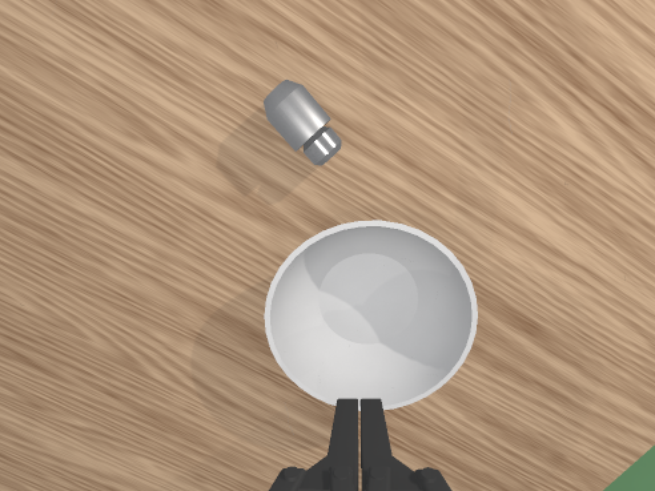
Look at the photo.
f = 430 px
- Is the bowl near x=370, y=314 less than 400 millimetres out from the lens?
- Yep.
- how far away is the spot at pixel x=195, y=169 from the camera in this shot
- Approximately 242 millimetres.
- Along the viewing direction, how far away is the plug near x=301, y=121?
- Approximately 208 millimetres.
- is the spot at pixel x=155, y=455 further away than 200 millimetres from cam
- Yep.
